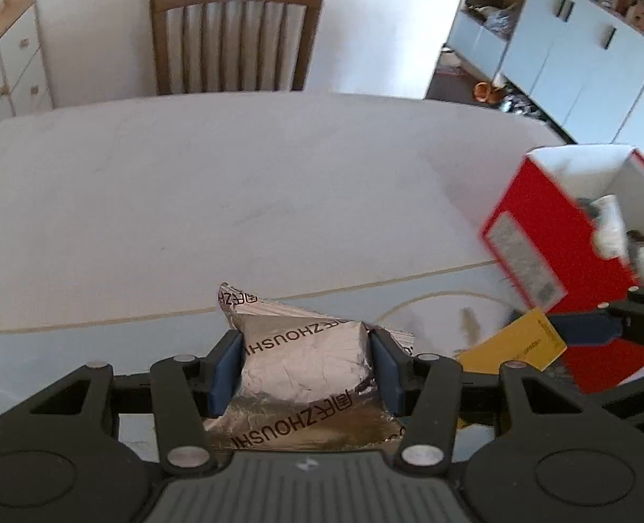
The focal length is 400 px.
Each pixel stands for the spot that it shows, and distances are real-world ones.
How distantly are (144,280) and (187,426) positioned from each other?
0.25 meters

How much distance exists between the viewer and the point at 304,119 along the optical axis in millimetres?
462

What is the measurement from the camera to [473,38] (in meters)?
2.48

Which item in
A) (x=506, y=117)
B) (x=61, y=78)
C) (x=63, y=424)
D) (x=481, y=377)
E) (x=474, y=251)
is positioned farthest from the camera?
(x=61, y=78)

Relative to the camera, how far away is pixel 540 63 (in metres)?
2.00

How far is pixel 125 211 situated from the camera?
1.079 ft

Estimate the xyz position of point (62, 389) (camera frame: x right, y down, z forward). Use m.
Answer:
(-0.062, 0.032, 0.078)

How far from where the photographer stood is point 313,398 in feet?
0.43

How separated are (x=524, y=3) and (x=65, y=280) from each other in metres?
2.81

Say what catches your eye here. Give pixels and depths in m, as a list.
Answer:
- crinkled silver foil packet (305, 358): 0.141 m
- pale table (150, 187): 0.352 m

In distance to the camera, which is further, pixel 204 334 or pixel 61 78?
pixel 61 78

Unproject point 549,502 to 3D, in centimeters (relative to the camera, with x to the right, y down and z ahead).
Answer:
(3.5, 3.7, 4.5)

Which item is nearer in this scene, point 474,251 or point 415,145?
point 474,251

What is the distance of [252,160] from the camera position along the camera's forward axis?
1.307 ft

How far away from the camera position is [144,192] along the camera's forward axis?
0.35 meters

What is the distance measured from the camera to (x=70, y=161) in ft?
1.16

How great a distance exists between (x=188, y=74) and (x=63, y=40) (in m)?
0.39

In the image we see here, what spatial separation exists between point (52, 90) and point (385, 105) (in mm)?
996
